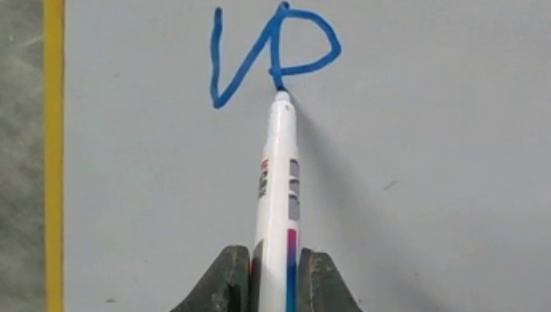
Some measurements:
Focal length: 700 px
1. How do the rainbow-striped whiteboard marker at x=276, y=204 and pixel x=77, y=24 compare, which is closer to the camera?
The nearer one is the rainbow-striped whiteboard marker at x=276, y=204.
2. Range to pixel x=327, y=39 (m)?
It's about 0.205 metres away.
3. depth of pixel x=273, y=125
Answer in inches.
7.5 inches from the camera.
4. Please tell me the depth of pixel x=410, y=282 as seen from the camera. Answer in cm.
Maybe 24.1 centimetres.
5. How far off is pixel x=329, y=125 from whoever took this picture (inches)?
8.6 inches.
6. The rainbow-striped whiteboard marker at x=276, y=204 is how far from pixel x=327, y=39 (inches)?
Roughly 2.7 inches in a straight line.
